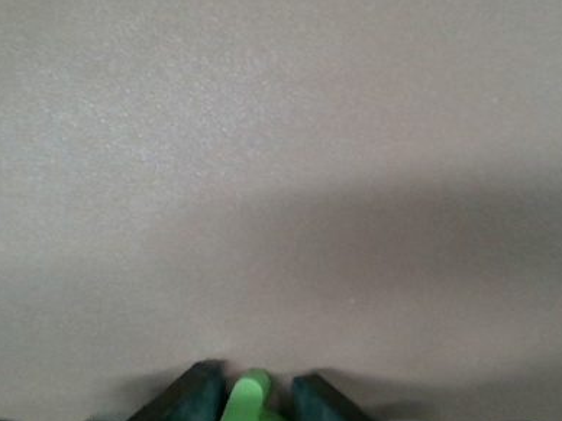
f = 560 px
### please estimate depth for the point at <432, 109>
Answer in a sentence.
I'd say 14.4 cm.

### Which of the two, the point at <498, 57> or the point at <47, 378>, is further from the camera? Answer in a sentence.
The point at <47, 378> is further away.

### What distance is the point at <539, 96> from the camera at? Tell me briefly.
Looks like 14.0 cm.

